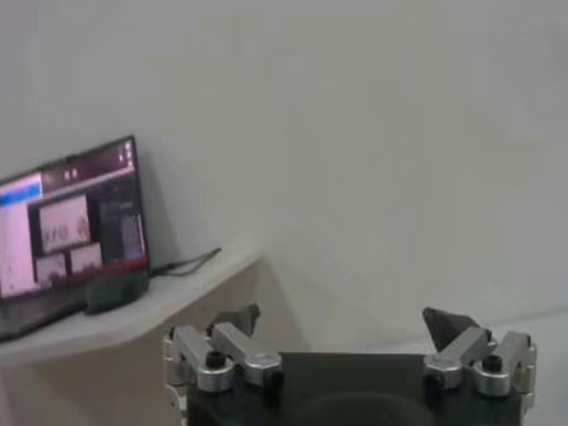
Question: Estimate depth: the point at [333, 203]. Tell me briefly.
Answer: The point at [333, 203] appears at a camera distance of 69.3 centimetres.

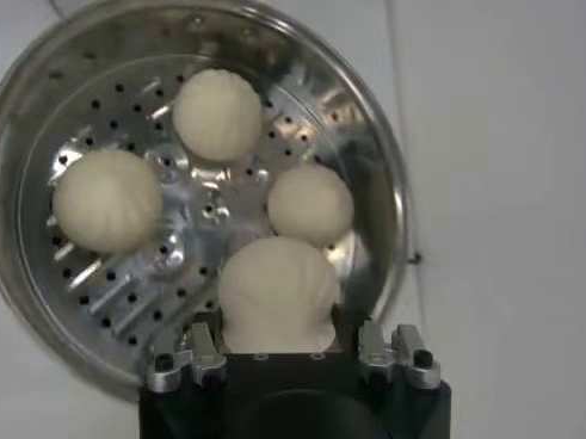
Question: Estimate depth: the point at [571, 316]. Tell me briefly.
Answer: The point at [571, 316] appears at a camera distance of 52.5 centimetres.

